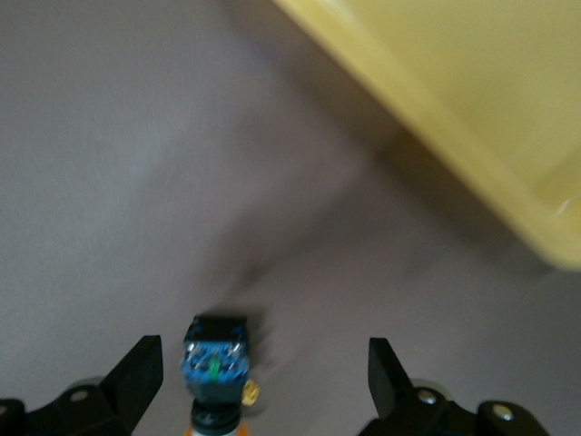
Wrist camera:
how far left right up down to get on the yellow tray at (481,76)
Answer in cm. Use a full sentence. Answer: To point right at the yellow tray, I need to shift 11.3 cm to the right and 13.3 cm up.
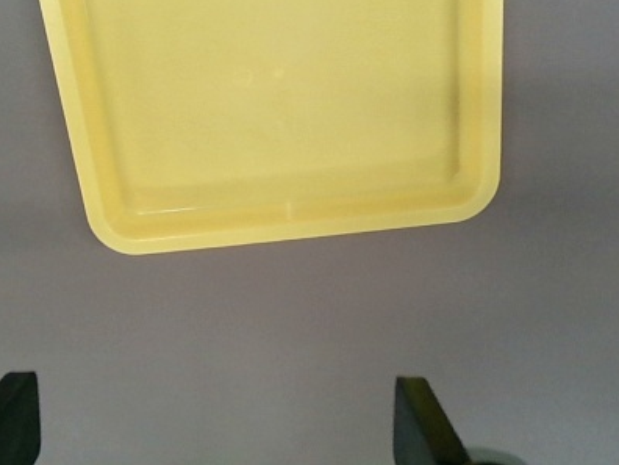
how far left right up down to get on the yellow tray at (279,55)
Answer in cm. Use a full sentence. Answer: To point right at the yellow tray, I need to shift 2.6 cm to the right and 11.1 cm up.
